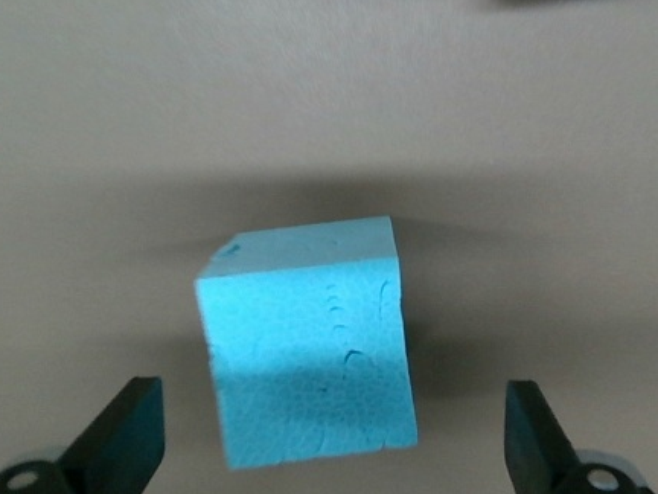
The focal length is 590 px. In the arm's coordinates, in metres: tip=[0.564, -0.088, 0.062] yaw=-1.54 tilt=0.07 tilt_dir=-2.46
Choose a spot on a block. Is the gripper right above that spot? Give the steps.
Block: pixel (299, 302)
Where the gripper would land: (336, 381)
Gap right in the image ≈ -0.010 m
Gap up in the image ≈ 0.024 m
Image right, in the arm's axes = (cos(yaw), sin(yaw)) = (cos(-1.54), sin(-1.54)) = (0.031, -1.000)
Image up, in the arm's axes = (-sin(yaw), cos(yaw)) = (1.000, 0.031)
Move = gap right × image right + gap up × image up = -0.010 × (0.031, -1.000) + 0.024 × (1.000, 0.031) = (0.024, 0.011) m
Target = tip + move = (0.564, -0.088) + (0.024, 0.011) = (0.588, -0.077) m
Length of the move = √(0.024² + 0.011²) = 0.026 m
Lined up (within 0.02 m)? 0.026 ≥ 0.02, so no
